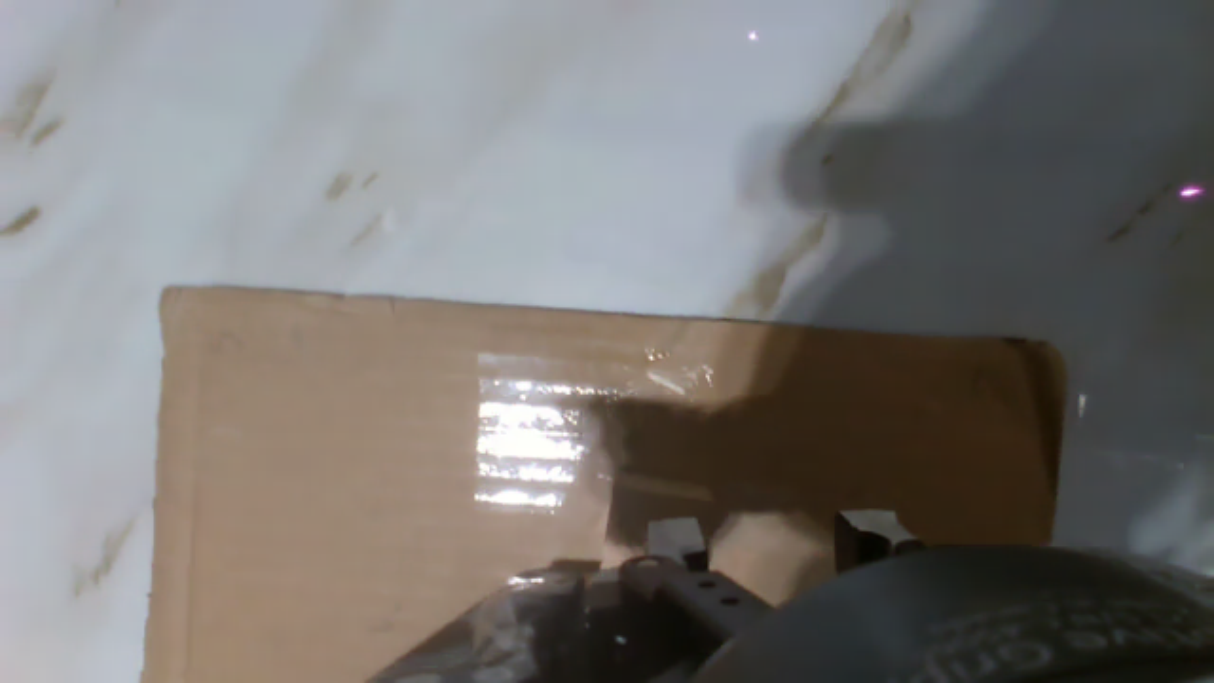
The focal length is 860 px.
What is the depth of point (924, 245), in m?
0.277
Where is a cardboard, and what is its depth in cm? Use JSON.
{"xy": [420, 444], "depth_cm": 28.1}
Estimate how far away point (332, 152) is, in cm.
28.2
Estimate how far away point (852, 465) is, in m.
0.277
